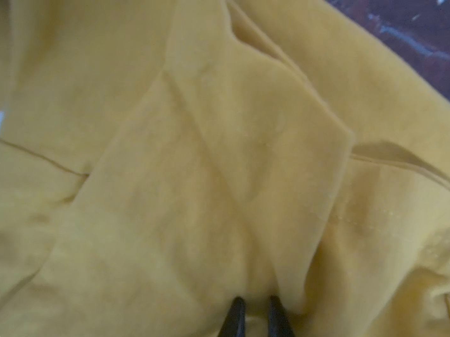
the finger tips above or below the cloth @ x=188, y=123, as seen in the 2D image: below
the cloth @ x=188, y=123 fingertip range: 80 millimetres
